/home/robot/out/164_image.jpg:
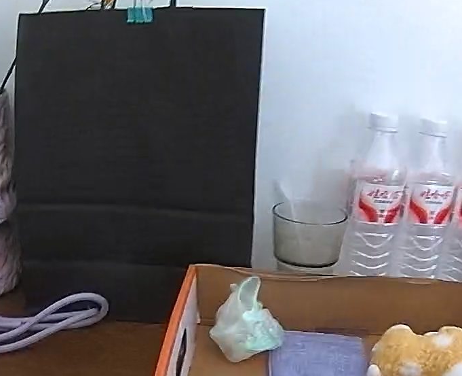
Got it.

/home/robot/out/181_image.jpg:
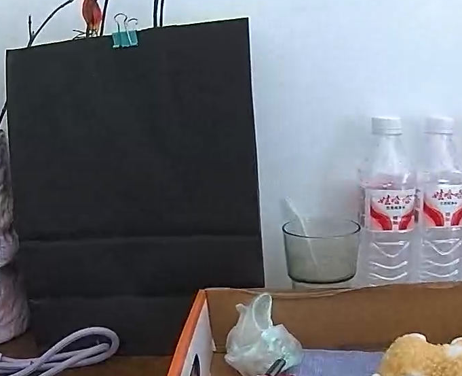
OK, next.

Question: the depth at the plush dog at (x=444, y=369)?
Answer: 349 millimetres

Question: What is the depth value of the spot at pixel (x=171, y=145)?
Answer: 471 millimetres

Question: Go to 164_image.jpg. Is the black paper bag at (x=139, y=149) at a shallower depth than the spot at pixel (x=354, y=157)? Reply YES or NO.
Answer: YES

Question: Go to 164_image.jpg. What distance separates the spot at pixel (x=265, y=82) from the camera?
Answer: 576 millimetres

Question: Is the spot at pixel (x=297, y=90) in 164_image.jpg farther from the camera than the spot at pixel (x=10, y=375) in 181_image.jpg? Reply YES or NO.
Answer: YES

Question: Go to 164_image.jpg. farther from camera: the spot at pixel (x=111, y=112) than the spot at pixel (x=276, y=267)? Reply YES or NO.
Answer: NO

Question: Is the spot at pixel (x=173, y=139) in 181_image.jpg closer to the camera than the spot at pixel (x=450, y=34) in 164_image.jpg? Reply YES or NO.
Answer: YES

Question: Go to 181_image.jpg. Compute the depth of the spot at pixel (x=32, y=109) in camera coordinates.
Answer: 477 millimetres

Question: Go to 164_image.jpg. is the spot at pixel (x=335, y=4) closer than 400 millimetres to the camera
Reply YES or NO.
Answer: NO

